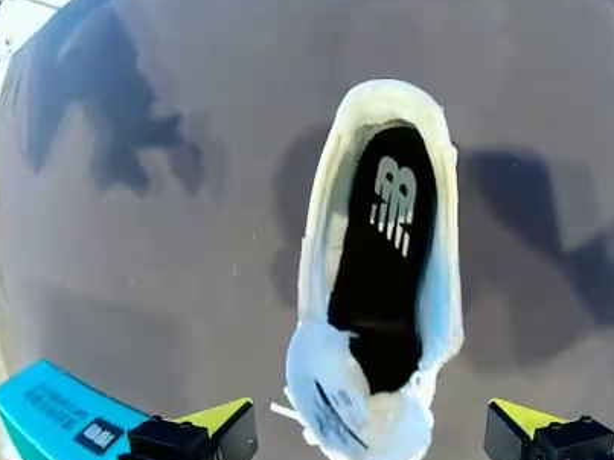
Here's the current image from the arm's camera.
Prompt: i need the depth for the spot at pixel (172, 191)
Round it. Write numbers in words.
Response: Twenty-eight centimetres

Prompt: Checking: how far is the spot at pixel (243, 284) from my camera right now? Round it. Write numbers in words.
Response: Twenty-seven centimetres

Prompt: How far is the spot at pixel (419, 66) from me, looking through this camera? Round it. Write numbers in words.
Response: Twenty-two centimetres

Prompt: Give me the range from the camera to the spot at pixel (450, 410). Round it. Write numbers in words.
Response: Twenty-three centimetres

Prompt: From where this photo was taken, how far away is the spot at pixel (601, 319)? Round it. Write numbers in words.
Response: Nineteen centimetres

